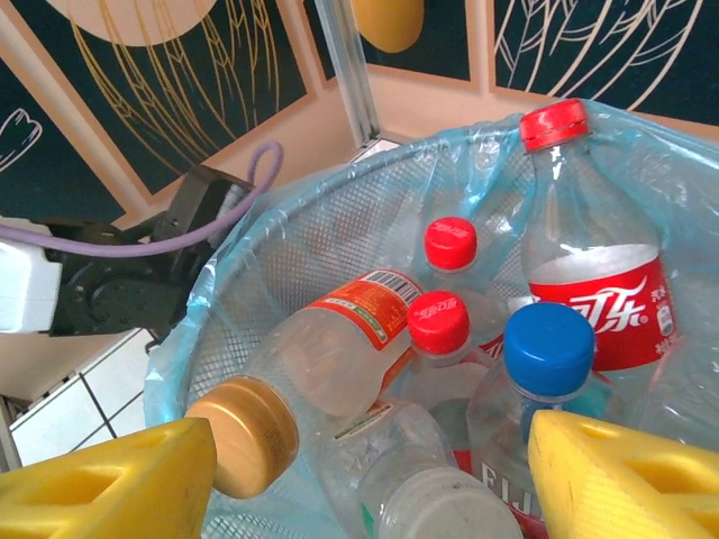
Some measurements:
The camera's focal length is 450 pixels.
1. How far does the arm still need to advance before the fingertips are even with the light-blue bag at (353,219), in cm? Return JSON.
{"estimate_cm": 19}
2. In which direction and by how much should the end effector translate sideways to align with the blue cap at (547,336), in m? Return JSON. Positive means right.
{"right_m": 0.06}
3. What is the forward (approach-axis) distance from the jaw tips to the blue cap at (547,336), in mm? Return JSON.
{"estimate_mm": 60}
